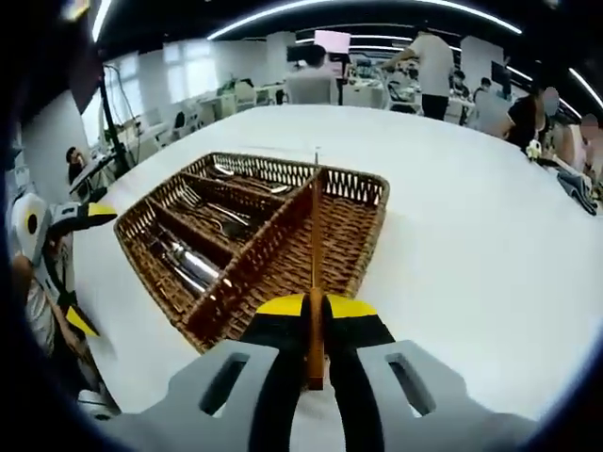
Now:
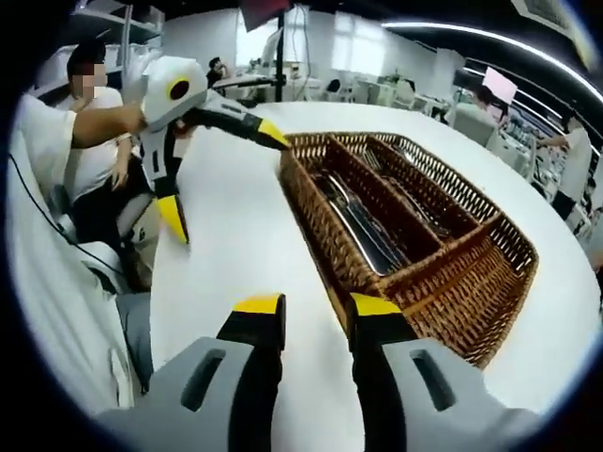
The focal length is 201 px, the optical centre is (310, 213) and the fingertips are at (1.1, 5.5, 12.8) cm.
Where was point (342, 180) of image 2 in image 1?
[171, 232]
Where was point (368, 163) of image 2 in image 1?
[189, 200]
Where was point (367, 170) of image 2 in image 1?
[172, 216]
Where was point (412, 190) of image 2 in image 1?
[230, 203]
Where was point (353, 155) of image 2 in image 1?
[164, 209]
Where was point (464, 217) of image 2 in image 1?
[272, 204]
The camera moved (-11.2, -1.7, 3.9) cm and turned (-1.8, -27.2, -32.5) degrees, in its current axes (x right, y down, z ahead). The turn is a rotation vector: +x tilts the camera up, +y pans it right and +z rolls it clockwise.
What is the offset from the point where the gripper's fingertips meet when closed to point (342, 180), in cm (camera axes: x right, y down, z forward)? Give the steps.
Match in image 1: (171, 232)
Lens distortion: too large to triangulate
Depth ~ 29.4 cm
Right of the camera ~ 4.8 cm
Down from the camera ~ -5.0 cm
Offset = (right, down, depth) - fingertips = (4.8, -5.0, 29.4) - (1.1, 5.5, 12.8) = (3.7, -10.5, 16.6) cm
Is that point where the fingertips would close? no
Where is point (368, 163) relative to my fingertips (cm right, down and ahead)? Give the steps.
Match in image 1: (189, 200)
Lens distortion: too large to triangulate
Depth ~ 33.4 cm
Right of the camera ~ 10.2 cm
Down from the camera ~ -8.8 cm
Offset = (right, down, depth) - fingertips = (10.2, -8.8, 33.4) - (1.1, 5.5, 12.8) = (9.1, -14.3, 20.6) cm
Is that point where the fingertips would close? no
